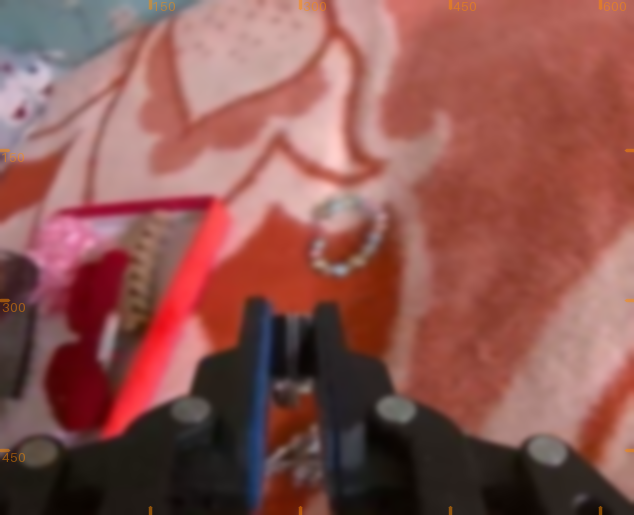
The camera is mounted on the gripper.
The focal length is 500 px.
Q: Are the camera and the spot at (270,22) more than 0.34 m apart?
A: yes
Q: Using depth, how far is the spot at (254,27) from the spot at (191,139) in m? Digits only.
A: 0.15
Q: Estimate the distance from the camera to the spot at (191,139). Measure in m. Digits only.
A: 0.47
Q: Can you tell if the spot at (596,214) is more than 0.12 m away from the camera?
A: yes
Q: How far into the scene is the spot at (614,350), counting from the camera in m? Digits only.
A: 0.20
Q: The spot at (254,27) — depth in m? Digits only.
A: 0.49
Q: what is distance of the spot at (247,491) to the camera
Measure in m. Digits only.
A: 0.07
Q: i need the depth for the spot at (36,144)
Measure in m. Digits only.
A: 0.61
